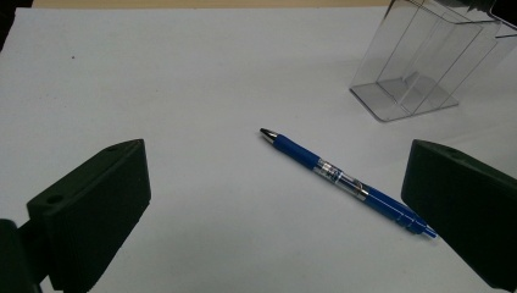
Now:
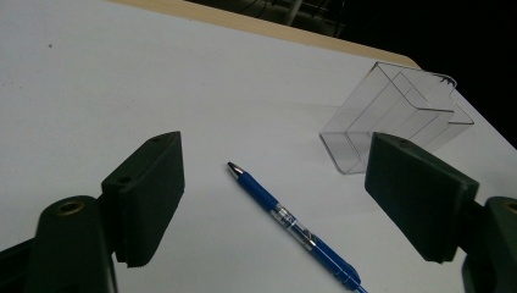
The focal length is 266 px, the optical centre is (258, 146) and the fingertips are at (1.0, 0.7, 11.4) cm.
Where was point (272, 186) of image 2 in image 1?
[311, 143]
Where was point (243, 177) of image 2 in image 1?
[278, 140]
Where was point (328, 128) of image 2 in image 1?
[357, 81]
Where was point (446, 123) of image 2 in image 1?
[494, 38]
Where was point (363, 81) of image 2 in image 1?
[385, 20]
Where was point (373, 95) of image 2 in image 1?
[400, 33]
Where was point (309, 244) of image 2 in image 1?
[361, 194]
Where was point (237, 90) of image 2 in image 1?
[254, 62]
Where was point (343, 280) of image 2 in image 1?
[406, 224]
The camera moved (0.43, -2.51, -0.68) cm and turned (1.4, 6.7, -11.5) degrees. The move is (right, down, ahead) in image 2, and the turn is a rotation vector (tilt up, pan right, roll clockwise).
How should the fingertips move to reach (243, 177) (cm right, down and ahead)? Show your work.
Same point in image 1: (278, 140)
Lens distortion: small
Corrected for the turn = (278, 140) rotated by (-1.4, -6.7, 11.5) degrees = (247, 147)
Disparity in y = 147 - 177 = -30 px
Pixels from centre = 147 - 146 = 1 px
Depth = (focal length · move down - pixels from centre · move ahead) / disparity = (266 · (-2.51) - 1 · (-0.68)) / (-30) = (-667.66 - (-0.68)) / (-30) = -666.98 / (-30) = 22.2 cm
Right of the camera = (x - centre x) · depth / focal length = (243 - 258) · 22.2 / 266 = -1.3 cm
Down from the camera = (y - centre y) · depth / focal length = (177 - 146) · 22.2 / 266 = 2.6 cm
Offset = (right, down, depth) - fingertips = (-1.3, 2.6, 22.2) - (1.0, 0.7, 11.4) = (-2.3, 1.9, 10.8) cm
Between the fingers? no
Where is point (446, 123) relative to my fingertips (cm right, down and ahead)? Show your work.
Same point in image 1: (494, 38)
Lens distortion: small
Corrected for the turn = (494, 38) rotated by (-1.4, -6.7, 11.5) degrees = (456, 96)
Disparity in y = 96 - 123 = -27 px
Pixels from centre = 96 - 146 = -50 px
Depth = (focal length · move down - pixels from centre · move ahead) / disparity = (266 · (-2.51) - (-50) · (-0.68)) / (-27) = (-667.66 - 34) / (-27) = -701.66 / (-27) = 26.0 cm
Right of the camera ≈ 18.6 cm
Down from the camera ≈ -2.3 cm
Offset = (right, down, depth) - fingertips = (18.6, -2.3, 26.0) - (1.0, 0.7, 11.4) = (17.6, -3.0, 14.6) cm
Between the fingers? no
